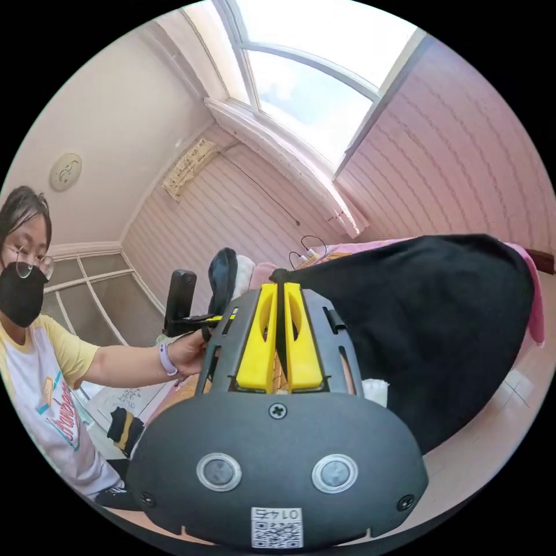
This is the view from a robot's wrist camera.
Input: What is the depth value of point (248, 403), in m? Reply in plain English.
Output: The estimated depth of point (248, 403) from the camera is 0.045 m.
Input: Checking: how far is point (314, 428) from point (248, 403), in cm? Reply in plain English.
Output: Taking depth into account, point (314, 428) and point (248, 403) are 2.3 cm apart.
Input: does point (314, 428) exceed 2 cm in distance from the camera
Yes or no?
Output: yes
